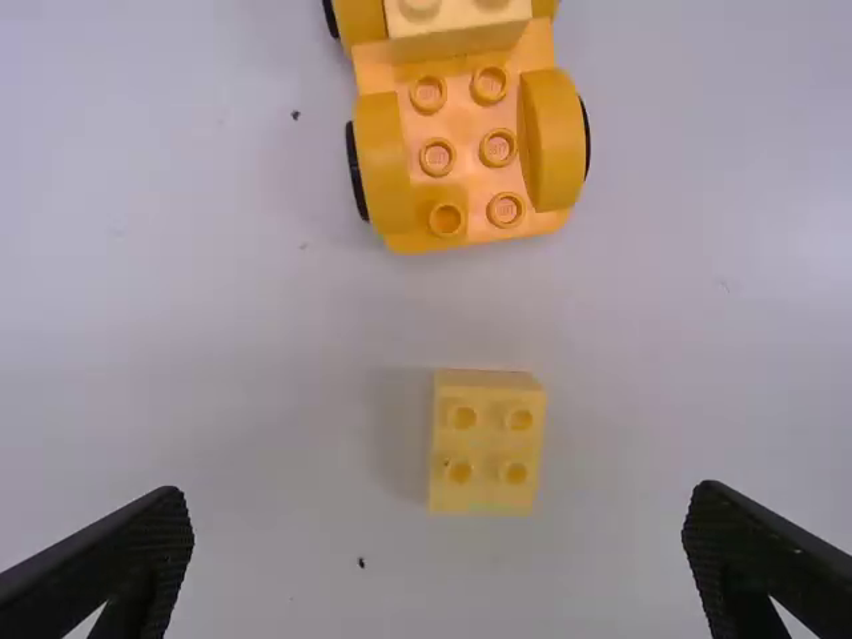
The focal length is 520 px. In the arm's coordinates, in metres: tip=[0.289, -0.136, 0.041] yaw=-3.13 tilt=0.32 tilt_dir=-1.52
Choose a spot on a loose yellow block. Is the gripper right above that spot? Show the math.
Loose yellow block: at (486, 442)
Spot straight below the gripper: (442, 424)
Error right in the image ≈ 0.013 m
Error up in the image ≈ -0.006 m
Image right, in the arm's axes = (cos(yaw), sin(yaw)) = (cos(-3.13), sin(-3.13)) = (-1.000, -0.012)
Image up, in the arm's axes = (-sin(yaw), cos(yaw)) = (0.012, -1.000)
Move = error right · image right + error up · image up = 0.013 · (-1.000, -0.012) + (-0.006) · (0.012, -1.000) = (-0.013, 0.006) m
Target = tip + move = (0.289, -0.136) + (-0.013, 0.006) = (0.276, -0.130) m
Length of the move = √((-0.013)² + 0.006²) = 0.014 m
Lined up (within 0.02 m)? 0.014 < 0.02, so yes
